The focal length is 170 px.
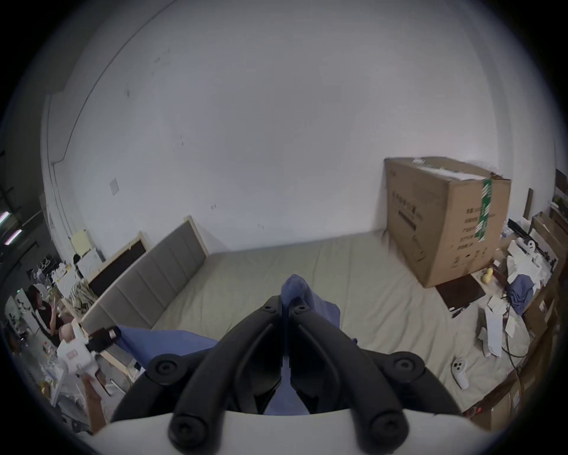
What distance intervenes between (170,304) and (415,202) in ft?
5.041

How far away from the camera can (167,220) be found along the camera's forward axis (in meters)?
1.359

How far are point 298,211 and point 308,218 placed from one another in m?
0.085

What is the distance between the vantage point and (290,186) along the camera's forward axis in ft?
3.548

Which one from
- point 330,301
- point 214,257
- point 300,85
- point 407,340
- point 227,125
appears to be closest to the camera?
point 407,340

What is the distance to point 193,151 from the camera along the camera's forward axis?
3.422 ft

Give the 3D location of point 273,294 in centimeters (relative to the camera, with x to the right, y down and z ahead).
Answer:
(-5.2, 34.2, 83.2)

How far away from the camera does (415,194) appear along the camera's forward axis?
0.621 metres

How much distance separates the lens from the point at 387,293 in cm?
63.5

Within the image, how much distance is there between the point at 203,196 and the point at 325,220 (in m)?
0.937

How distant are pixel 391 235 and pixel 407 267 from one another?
33.2 cm

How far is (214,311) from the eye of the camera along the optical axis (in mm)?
785

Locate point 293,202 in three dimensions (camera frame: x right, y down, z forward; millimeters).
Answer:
(68, -171, 1130)

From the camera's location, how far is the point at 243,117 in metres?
0.902

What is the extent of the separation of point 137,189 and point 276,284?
161.7 cm

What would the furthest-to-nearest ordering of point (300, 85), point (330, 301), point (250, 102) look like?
point (250, 102), point (300, 85), point (330, 301)

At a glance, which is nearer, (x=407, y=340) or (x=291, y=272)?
(x=407, y=340)

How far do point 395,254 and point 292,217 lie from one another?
0.716m

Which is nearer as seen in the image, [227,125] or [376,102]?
[376,102]

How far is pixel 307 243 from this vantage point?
120.1cm

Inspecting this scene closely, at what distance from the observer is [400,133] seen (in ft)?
2.591

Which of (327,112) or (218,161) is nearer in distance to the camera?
(327,112)

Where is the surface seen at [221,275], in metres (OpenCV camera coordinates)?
(-0.431, 0.328, 1.083)
